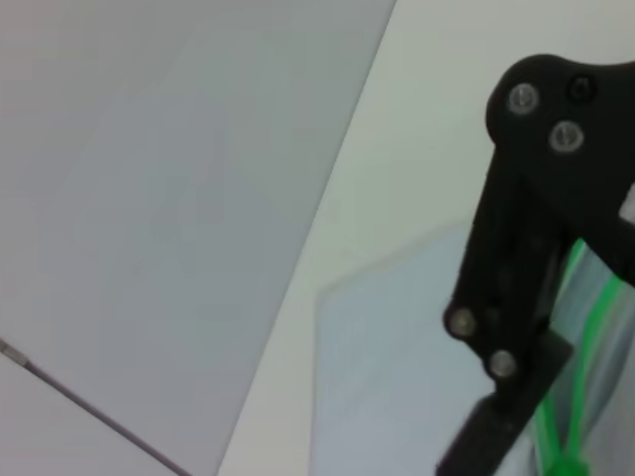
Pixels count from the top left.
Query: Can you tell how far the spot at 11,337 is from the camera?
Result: 398 mm
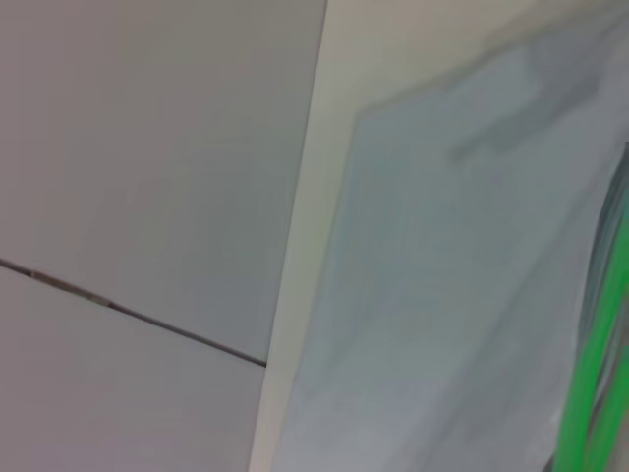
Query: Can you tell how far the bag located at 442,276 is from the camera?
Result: 335 mm
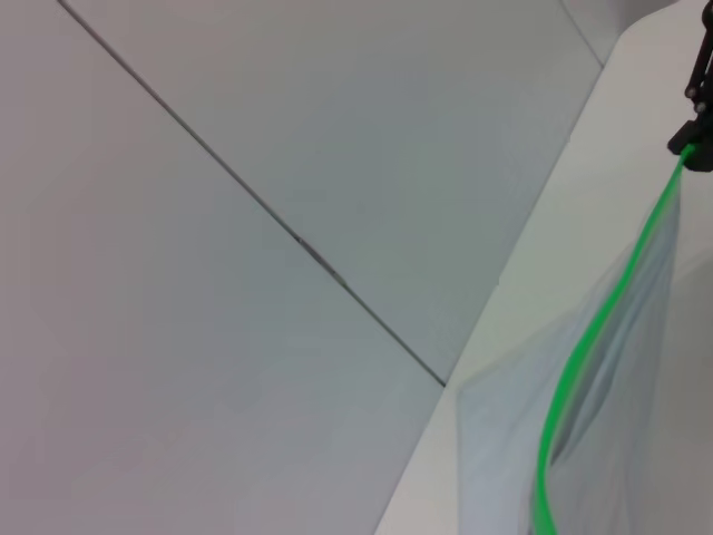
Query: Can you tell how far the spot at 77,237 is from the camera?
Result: 371 mm
